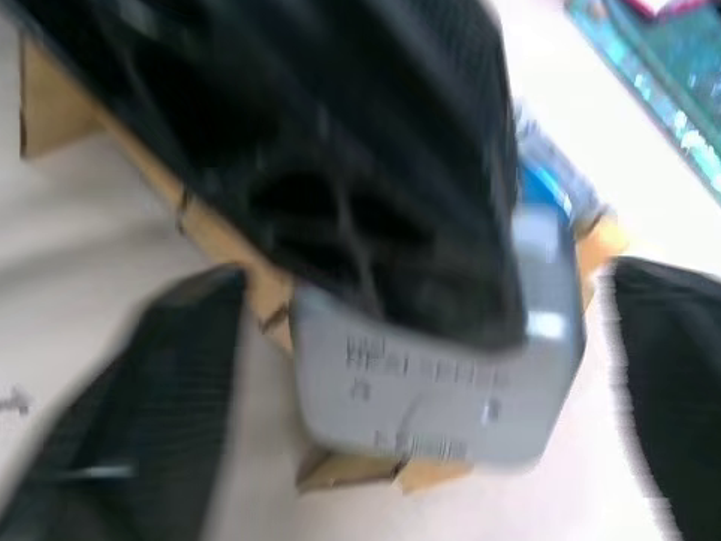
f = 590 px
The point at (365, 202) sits 6.4 centimeters from the camera.
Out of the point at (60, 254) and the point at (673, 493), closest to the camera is the point at (673, 493).
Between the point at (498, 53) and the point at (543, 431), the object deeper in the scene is the point at (543, 431).
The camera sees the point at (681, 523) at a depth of 7.6 centimeters.
